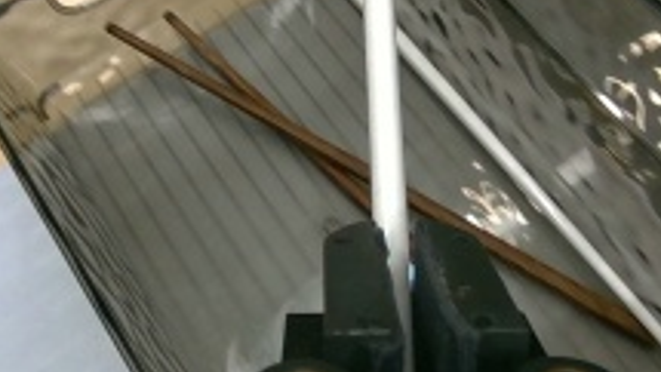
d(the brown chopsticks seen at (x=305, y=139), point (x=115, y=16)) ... 10.0 cm
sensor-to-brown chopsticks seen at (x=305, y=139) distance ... 26.7 cm
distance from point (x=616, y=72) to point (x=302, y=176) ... 12.2 cm
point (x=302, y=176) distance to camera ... 26.9 cm
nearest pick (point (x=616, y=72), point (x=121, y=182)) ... Point (x=616, y=72)
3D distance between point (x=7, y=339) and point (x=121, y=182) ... 7.4 cm
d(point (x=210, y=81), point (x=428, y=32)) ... 9.2 cm
